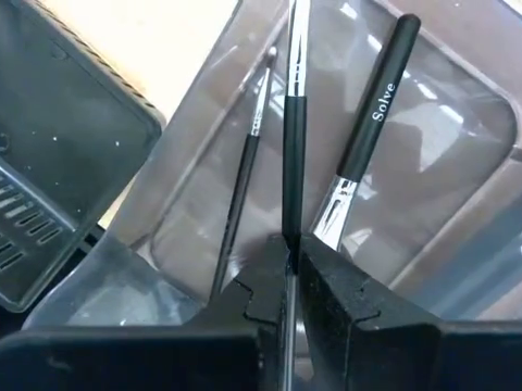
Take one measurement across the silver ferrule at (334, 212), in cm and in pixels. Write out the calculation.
Actual span: about 1.4 cm
Endpoints: (320, 208), (347, 216)
Apparent span = sqrt((347 - 320)^2 + (216 - 208)^2) = 28 px
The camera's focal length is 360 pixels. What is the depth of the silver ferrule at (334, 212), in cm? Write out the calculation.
Distance = focal length * actual span / apparent span = 360 * 1.4 / 28 = 18.0 cm
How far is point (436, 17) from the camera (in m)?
0.146
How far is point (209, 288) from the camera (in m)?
0.206
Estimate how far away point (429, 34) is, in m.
0.149
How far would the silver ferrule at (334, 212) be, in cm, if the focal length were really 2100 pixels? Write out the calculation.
Distance = focal length * actual span / apparent span = 2100 * 1.4 / 28 = 105.0 cm
